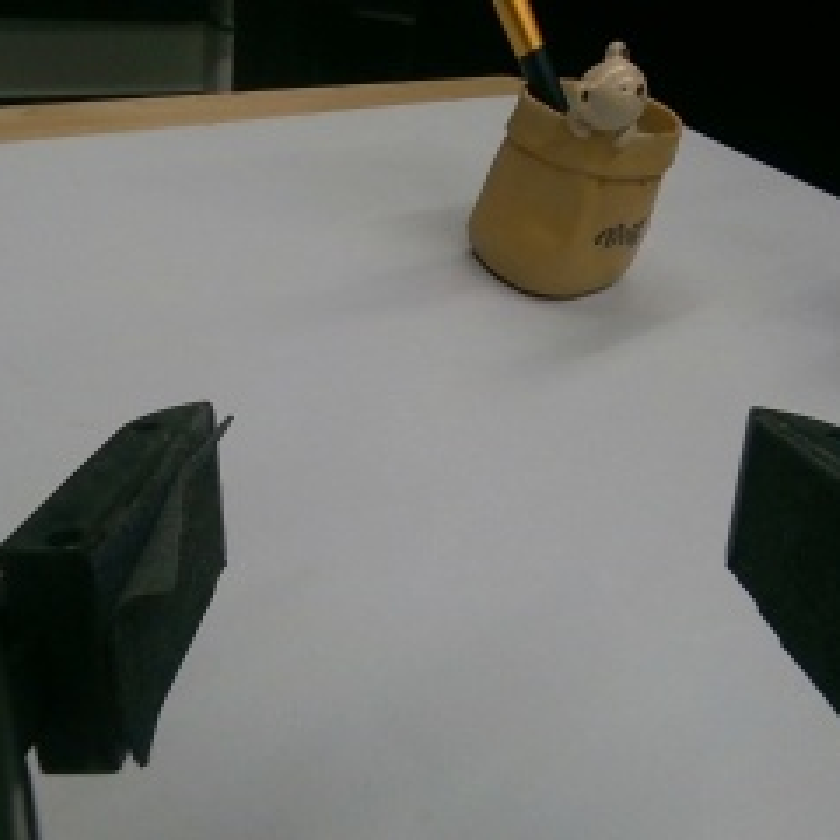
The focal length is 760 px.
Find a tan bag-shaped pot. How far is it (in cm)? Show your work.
Position in the image: (558, 218)
Opposite edges: (494, 158), (650, 220)
Size in pixels = √((650 − 494)² + (220 − 158)²) = 168 px
Real size ≈ 7.7 cm
Depth = focal length × real size ÷ size in pixels = 760 × 7.7 ÷ 168 = 34.8 cm
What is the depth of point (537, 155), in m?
0.321
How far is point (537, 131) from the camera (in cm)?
31.7
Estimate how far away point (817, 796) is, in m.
0.185
